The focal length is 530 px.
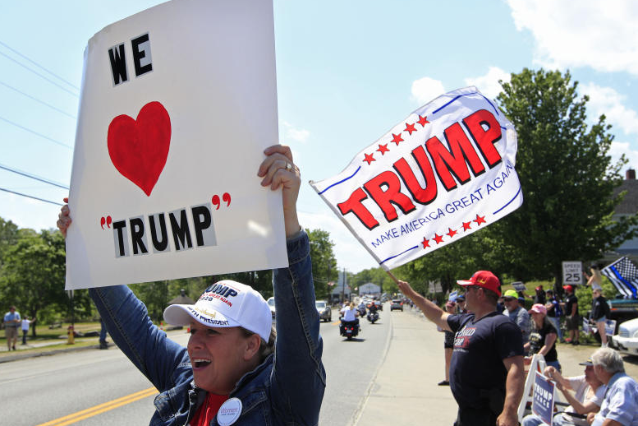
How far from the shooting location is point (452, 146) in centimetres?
410

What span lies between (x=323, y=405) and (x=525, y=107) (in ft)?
73.0

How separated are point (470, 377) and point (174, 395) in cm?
247

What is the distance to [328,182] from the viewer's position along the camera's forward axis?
4053 mm

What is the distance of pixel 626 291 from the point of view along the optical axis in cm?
1699

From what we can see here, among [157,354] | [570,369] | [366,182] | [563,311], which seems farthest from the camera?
[563,311]

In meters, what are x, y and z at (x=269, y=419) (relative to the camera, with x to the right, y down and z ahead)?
(-0.17, 0.69, 1.77)

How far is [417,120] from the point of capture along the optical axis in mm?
4152

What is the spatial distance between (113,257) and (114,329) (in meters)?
0.43

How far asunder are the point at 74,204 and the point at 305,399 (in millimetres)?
1294

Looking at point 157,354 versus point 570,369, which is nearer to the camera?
point 157,354

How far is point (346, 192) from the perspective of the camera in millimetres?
4025

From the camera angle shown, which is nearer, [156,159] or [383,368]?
[156,159]

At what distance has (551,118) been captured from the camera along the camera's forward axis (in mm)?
26546

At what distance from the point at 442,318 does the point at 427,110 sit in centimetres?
193

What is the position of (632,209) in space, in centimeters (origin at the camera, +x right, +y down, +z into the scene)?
(3657, -42, 6162)

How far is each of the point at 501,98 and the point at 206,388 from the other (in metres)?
28.4

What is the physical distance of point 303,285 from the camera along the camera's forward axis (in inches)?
68.2

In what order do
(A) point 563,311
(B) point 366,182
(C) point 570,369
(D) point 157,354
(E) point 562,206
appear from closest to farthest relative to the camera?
(D) point 157,354 < (B) point 366,182 < (C) point 570,369 < (A) point 563,311 < (E) point 562,206

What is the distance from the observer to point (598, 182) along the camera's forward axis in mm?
26193

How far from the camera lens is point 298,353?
174 cm

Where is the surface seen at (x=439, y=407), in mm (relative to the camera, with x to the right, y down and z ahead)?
(1984, 3193, 8610)

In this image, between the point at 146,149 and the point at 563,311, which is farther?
the point at 563,311
